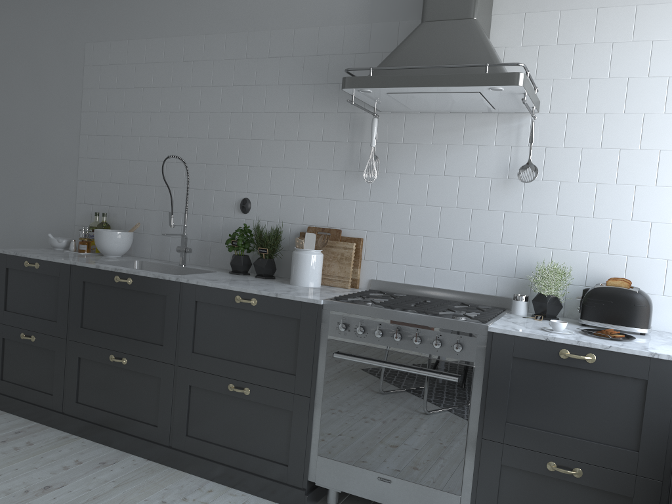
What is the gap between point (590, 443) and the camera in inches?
89.2

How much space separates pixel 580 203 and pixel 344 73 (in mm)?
1490

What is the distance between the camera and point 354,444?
2704mm

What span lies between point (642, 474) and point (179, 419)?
2.21 metres

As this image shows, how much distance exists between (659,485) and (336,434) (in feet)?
4.37

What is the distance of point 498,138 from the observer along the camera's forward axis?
2995 millimetres

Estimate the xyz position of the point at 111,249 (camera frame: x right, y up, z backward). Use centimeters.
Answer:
(-148, 2, -385)

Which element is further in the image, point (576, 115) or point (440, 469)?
point (576, 115)

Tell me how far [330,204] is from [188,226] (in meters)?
1.05

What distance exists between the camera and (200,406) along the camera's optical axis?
3.09 meters

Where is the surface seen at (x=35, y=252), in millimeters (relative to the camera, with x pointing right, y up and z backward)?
(-1957, -2, -3786)

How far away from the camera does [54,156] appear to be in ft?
14.4

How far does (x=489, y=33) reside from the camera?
3.00 metres

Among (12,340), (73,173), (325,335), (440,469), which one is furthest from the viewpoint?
(73,173)

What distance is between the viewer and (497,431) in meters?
2.42

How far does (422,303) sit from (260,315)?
2.88ft

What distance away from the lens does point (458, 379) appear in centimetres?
245

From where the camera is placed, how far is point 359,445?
269 centimetres

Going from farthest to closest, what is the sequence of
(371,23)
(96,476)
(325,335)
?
(371,23) > (96,476) > (325,335)

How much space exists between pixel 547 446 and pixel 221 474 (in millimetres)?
1637

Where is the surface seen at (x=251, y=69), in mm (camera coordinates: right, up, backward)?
(-531, 1137, -3633)

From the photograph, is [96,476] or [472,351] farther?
[96,476]

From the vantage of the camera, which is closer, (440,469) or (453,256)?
(440,469)
